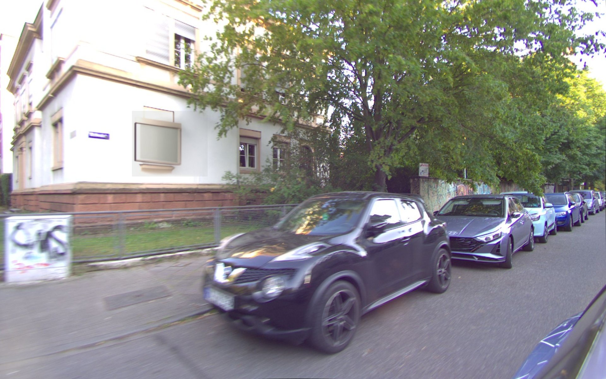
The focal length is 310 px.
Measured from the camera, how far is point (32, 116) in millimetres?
17231

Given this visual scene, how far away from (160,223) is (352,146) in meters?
7.87

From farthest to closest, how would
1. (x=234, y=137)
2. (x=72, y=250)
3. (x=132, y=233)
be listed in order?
(x=234, y=137) → (x=132, y=233) → (x=72, y=250)

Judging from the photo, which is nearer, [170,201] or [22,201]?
[170,201]

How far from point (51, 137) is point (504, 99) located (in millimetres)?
15127

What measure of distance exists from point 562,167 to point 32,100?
36006 millimetres

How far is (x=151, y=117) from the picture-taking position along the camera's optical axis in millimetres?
11084

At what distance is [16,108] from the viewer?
22207mm

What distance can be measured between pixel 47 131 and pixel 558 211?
2027 cm

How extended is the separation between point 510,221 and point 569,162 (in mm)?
24344

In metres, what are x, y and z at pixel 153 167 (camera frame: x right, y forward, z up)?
(-5.11, 10.99, 0.63)

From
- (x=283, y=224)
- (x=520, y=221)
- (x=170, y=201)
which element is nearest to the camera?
(x=283, y=224)

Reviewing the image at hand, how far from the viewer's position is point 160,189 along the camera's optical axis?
432 inches

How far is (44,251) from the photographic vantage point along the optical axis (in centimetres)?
520

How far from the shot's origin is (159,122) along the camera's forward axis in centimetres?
1131

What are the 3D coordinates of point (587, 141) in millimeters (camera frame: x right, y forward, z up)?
(23849, 25894, 3480)

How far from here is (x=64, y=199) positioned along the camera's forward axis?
33.3ft

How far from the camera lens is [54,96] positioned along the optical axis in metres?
11.5

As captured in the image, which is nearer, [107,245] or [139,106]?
[107,245]

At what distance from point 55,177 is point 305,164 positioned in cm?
989

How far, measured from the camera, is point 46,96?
11.9m

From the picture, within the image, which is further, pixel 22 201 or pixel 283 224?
pixel 22 201

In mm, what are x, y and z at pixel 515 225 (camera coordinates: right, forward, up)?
(4589, 6638, -794)
